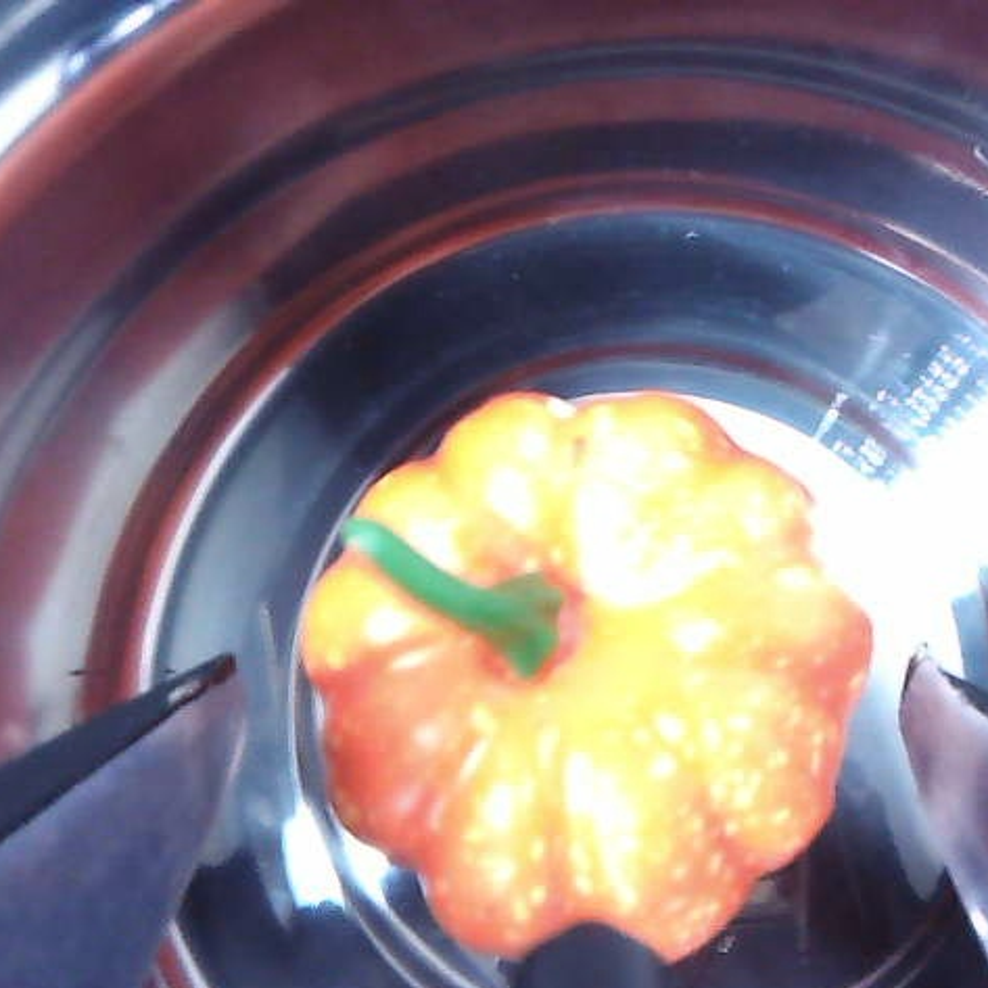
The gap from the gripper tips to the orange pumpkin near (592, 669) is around 2.1 cm.
